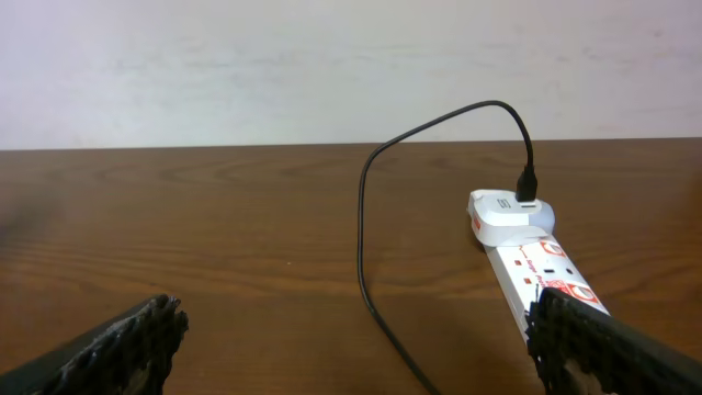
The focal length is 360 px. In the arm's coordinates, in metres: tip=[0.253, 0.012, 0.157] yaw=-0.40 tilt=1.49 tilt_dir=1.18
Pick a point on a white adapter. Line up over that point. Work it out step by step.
White adapter: at (510, 209)
Going straight down, the gripper lands: below the image
Offset right in the image ≈ 0.140 m
Offset up in the image ≈ 0.215 m
Image right, in the arm's axes = (cos(yaw), sin(yaw)) = (cos(-0.40), sin(-0.40)) = (0.921, -0.389)
Image up, in the arm's axes = (-sin(yaw), cos(yaw)) = (0.389, 0.921)
Move = offset right * image right + offset up * image up = 0.140 * (0.921, -0.389) + 0.215 * (0.389, 0.921) = (0.213, 0.144) m
Target = tip + move = (0.253, 0.012) + (0.213, 0.144) = (0.466, 0.156) m
Length of the move = sqrt(0.213^2 + 0.144^2) = 0.257 m
Lined up before the move (within 0.02 m)? 0.257 >= 0.02, so no
